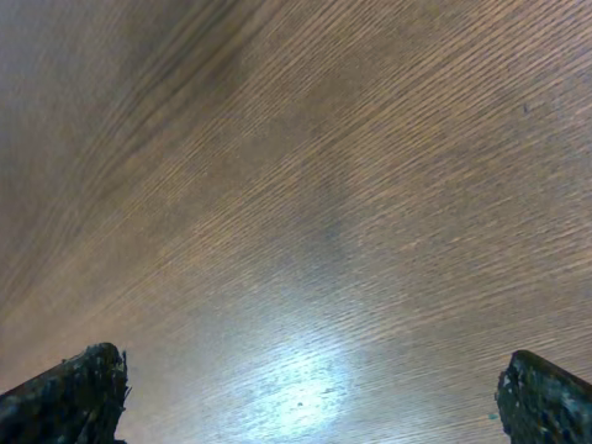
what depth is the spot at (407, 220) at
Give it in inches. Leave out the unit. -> 7.7
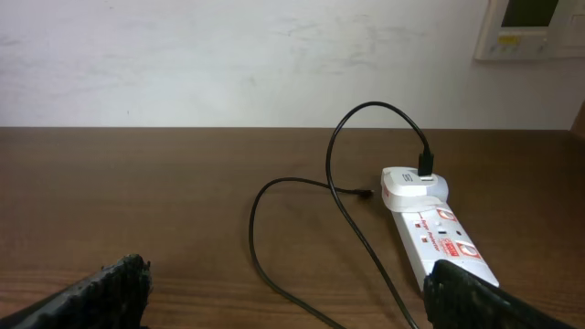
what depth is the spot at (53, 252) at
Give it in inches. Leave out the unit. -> 12.9
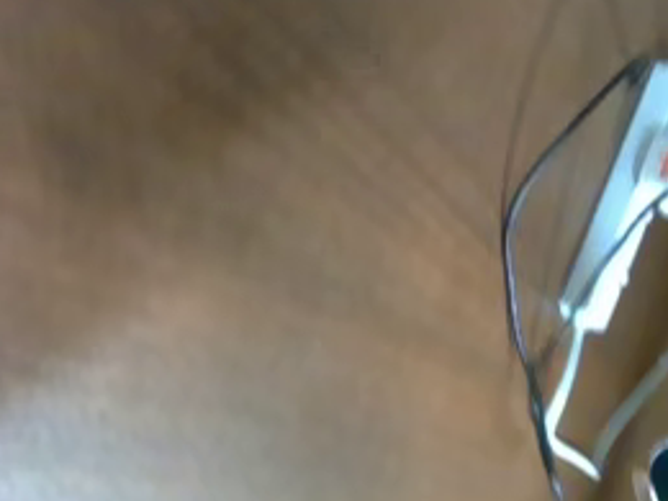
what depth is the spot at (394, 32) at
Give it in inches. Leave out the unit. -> 13.8
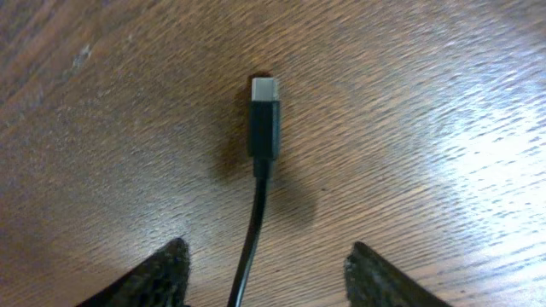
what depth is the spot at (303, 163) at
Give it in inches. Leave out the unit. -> 4.1
